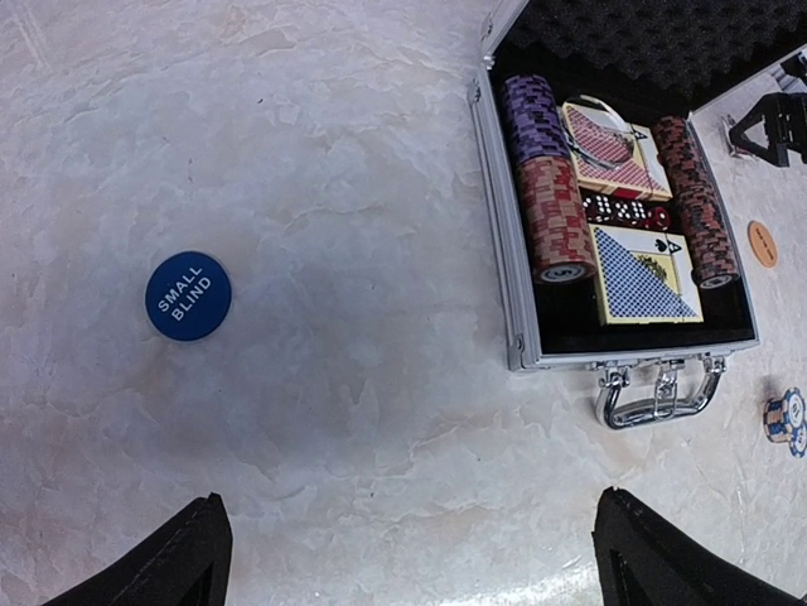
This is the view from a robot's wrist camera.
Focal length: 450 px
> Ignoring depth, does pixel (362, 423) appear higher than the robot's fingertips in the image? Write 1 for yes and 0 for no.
1.
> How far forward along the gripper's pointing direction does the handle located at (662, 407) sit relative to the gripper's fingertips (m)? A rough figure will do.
Something like 0.13 metres.
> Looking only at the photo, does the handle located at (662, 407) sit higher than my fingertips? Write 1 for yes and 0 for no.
1.
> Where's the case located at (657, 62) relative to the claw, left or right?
Easy: right.
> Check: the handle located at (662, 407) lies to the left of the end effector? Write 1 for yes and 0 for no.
0
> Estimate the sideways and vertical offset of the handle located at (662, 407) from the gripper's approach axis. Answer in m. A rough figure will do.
Shift 0.16 metres right and 0.08 metres down.
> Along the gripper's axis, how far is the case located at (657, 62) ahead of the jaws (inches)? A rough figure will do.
10 inches in the pointing direction.
